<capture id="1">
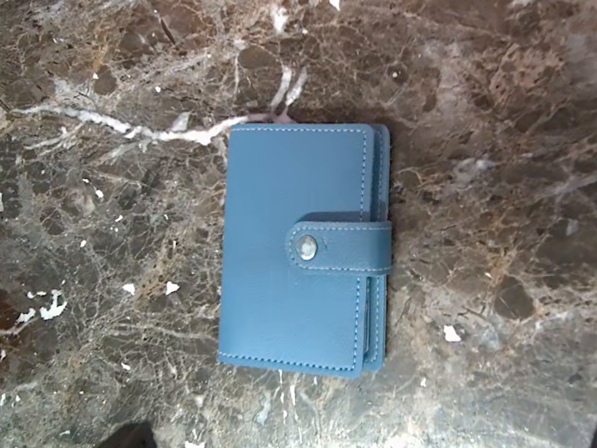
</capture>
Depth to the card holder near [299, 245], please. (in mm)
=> approx. 199 millimetres
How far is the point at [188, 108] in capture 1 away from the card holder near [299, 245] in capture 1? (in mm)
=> approx. 103 millimetres
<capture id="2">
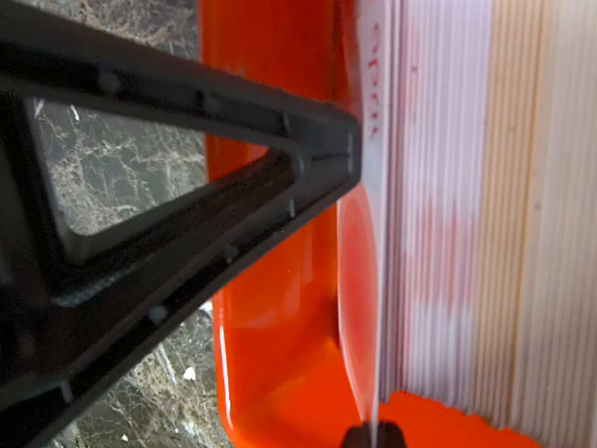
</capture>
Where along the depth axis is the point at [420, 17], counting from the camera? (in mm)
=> approx. 71 millimetres
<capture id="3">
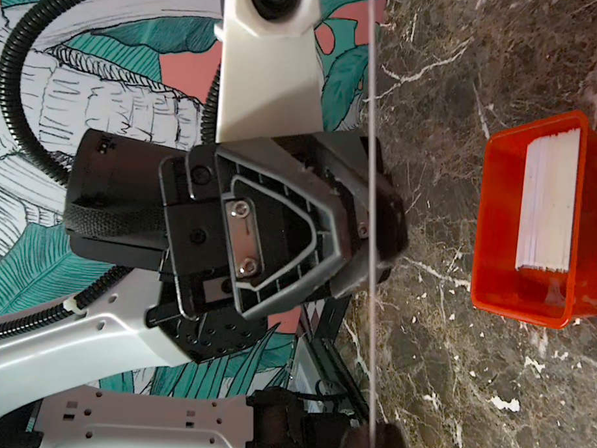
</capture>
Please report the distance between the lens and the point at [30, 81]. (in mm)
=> approx. 673 millimetres
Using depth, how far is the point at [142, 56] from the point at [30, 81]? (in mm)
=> approx. 149 millimetres
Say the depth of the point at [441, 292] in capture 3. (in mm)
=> approx. 441 millimetres
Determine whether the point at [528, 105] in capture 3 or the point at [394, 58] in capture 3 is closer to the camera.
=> the point at [528, 105] in capture 3
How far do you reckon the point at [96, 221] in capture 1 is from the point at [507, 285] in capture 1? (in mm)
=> approx. 228 millimetres
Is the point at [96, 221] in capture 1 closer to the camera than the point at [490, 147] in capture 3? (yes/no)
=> yes
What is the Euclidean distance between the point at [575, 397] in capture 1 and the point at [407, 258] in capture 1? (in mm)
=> approx. 86 millimetres
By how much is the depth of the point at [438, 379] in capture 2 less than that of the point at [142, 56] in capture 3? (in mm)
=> 606 millimetres
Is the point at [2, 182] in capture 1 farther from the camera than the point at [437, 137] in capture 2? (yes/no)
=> yes
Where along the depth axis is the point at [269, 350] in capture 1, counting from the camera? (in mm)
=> approx. 208 millimetres
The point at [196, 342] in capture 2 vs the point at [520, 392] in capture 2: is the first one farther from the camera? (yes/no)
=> yes
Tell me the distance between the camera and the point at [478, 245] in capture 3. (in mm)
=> approx. 334 millimetres
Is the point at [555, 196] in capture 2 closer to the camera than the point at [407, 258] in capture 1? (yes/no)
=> yes
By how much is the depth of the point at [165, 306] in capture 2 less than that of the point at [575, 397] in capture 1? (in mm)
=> 84 millimetres
